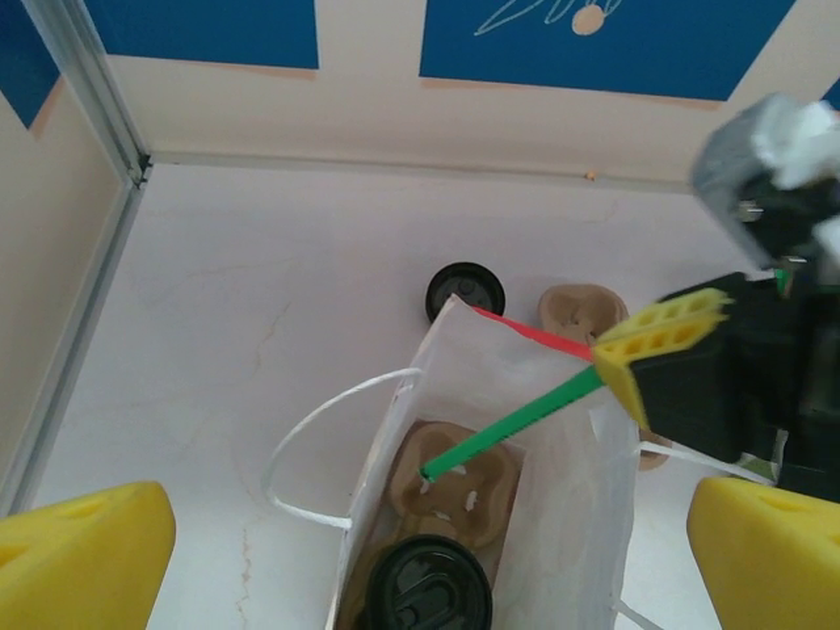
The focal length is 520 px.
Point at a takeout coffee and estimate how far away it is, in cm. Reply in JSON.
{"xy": [427, 592], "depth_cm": 34.4}
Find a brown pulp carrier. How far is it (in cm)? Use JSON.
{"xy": [453, 492], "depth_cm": 50.6}
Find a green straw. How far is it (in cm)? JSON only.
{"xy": [512, 425], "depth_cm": 29.7}
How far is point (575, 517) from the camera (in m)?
0.326
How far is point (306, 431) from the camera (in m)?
0.528
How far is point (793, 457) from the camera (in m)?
0.165
